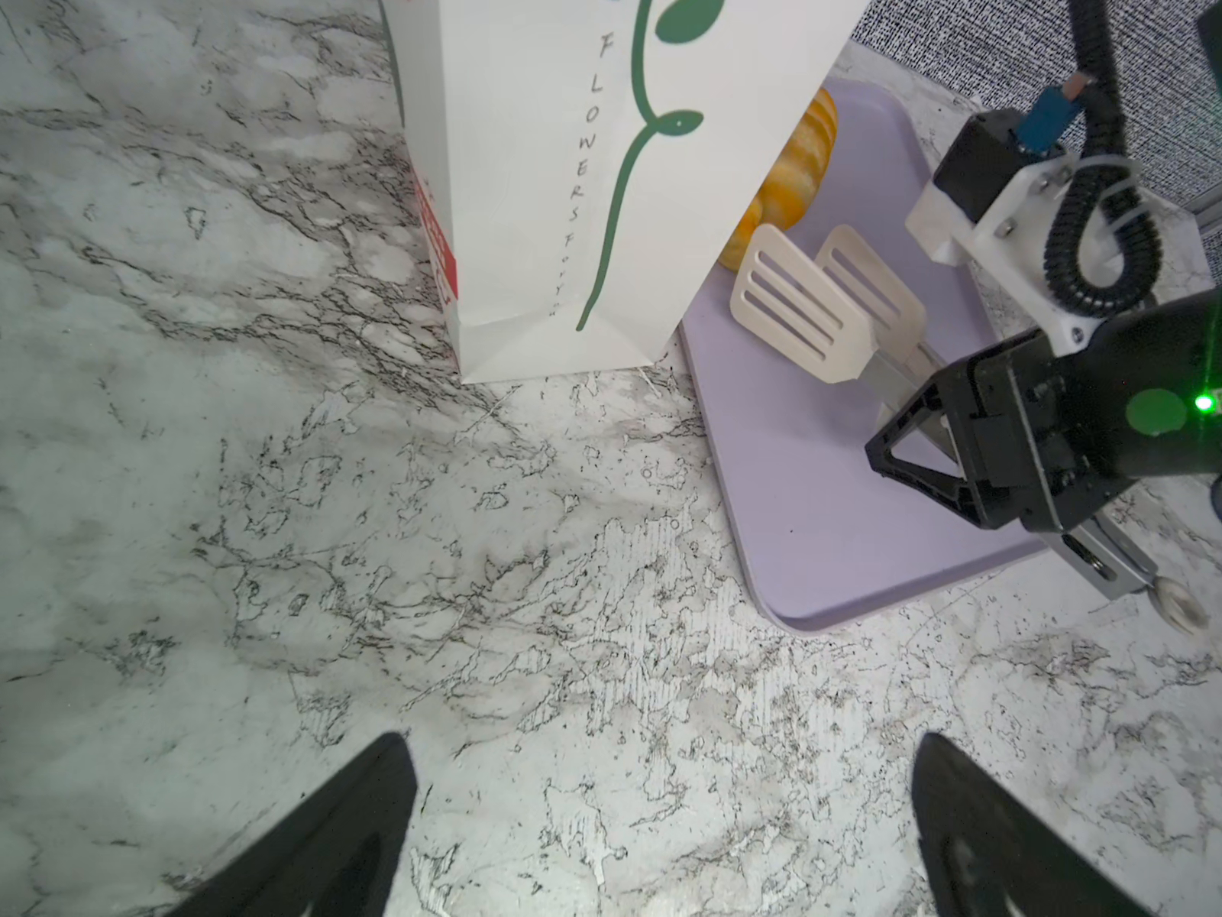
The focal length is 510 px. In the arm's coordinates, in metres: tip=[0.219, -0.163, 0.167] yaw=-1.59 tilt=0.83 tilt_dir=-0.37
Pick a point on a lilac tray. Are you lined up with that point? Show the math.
Lilac tray: pixel (846, 542)
Going straight down, the gripper lands at: (531, 690)
Offset right in the picture ≈ 0.187 m
Offset up in the picture ≈ 0.074 m
Picture right, in the arm's axes = (cos(yaw), sin(yaw)) = (cos(-1.59), sin(-1.59)) = (-0.019, -1.000)
Picture up, in the arm's axes = (-sin(yaw), cos(yaw)) = (1.000, -0.019)
Move = offset right * picture right + offset up * picture up = 0.187 * (-0.019, -1.000) + 0.074 * (1.000, -0.019) = (0.070, -0.188) m
New position = tip + move = (0.219, -0.163) + (0.070, -0.188) = (0.289, -0.351) m
Distance to move = sqrt(0.070^2 + (-0.188)^2) = 0.201 m
Lined up (within 0.02 m)? 0.201 >= 0.02, so no
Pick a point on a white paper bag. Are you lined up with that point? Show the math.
White paper bag: pixel (602, 122)
Going straight down, the gripper lands at: (531, 690)
Offset right in the picture ≈ -0.009 m (as if seen from straight overhead; perspective puts the point's pixel right of the landing spot)
Offset up in the picture ≈ 0.157 m
Picture right, in the arm's axes = (cos(yaw), sin(yaw)) = (cos(-1.59), sin(-1.59)) = (-0.019, -1.000)
Picture up, in the arm's axes = (-sin(yaw), cos(yaw)) = (1.000, -0.019)
Move = offset right * picture right + offset up * picture up = -0.009 * (-0.019, -1.000) + 0.157 * (1.000, -0.019) = (0.157, 0.006) m
New position = tip + move = (0.219, -0.163) + (0.157, 0.006) = (0.376, -0.157) m
Distance to move = sqrt(0.157^2 + 0.006^2) = 0.157 m
Lined up (within 0.02 m)? 0.157 >= 0.02, so no
